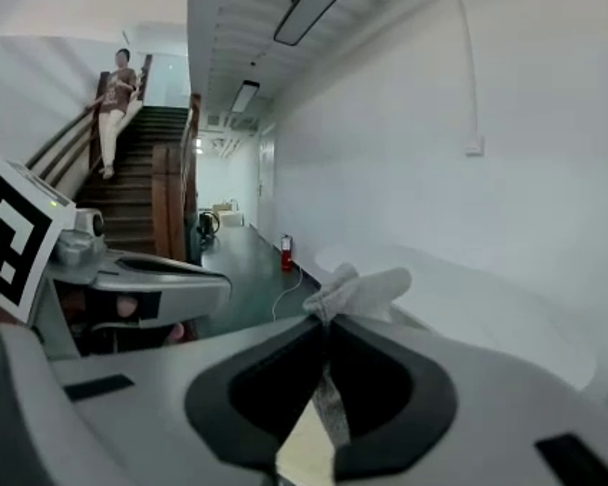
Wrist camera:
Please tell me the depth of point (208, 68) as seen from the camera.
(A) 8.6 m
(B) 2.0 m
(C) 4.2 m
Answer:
(B)
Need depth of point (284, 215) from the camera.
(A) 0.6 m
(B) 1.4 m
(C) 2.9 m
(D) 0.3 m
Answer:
(C)
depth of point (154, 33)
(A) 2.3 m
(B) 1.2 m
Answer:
(A)
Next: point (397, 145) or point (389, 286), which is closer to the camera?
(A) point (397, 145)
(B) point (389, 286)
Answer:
(B)
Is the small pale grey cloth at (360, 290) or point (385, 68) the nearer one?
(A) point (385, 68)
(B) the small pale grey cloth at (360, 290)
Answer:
(B)
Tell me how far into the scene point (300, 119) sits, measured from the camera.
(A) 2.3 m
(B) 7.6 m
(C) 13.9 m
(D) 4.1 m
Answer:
(A)
